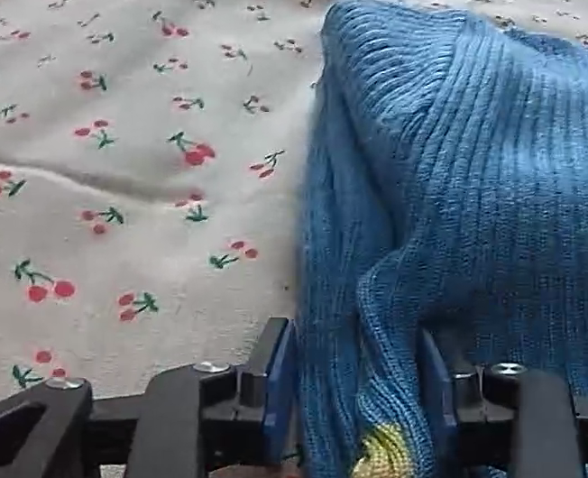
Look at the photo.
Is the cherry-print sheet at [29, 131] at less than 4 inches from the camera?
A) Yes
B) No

B)

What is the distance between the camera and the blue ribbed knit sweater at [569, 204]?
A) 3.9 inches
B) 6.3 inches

B)

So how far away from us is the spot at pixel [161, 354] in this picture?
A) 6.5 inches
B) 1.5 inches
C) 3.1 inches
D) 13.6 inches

A)

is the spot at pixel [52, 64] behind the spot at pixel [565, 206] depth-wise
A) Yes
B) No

A)

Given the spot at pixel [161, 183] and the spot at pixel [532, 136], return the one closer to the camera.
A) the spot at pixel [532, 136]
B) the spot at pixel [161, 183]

A)

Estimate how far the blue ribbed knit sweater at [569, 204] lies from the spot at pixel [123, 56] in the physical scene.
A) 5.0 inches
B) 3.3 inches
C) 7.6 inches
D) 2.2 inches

C)

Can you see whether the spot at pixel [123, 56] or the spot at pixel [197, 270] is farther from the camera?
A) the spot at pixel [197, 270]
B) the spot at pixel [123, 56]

B)

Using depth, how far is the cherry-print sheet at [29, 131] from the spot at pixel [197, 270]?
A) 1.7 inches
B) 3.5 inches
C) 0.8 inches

B)

